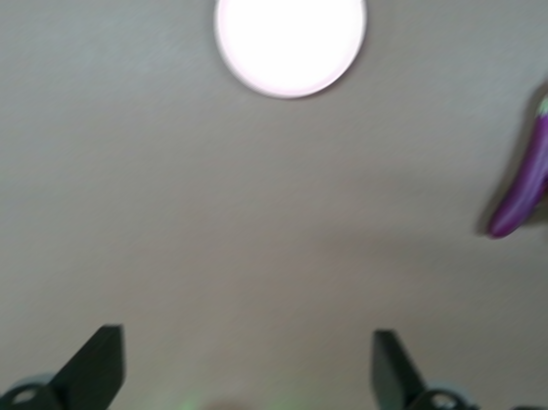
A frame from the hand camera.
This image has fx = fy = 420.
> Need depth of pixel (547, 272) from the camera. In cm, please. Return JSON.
{"answer_cm": 64.8}
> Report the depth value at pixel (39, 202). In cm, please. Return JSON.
{"answer_cm": 65.6}
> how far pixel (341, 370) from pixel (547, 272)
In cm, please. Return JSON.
{"answer_cm": 35.7}
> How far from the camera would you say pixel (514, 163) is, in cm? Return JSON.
{"answer_cm": 61.1}
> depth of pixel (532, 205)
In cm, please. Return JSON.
{"answer_cm": 58.7}
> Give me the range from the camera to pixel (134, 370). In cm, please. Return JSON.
{"answer_cm": 71.9}
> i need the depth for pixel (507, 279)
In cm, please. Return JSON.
{"answer_cm": 65.3}
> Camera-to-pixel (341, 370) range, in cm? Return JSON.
{"answer_cm": 70.1}
